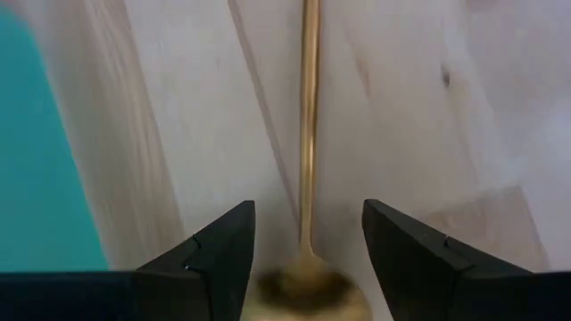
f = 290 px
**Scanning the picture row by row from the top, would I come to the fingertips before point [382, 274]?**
yes

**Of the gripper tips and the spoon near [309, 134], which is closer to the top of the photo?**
the spoon near [309, 134]

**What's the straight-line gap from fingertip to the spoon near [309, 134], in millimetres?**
roughly 33 millimetres

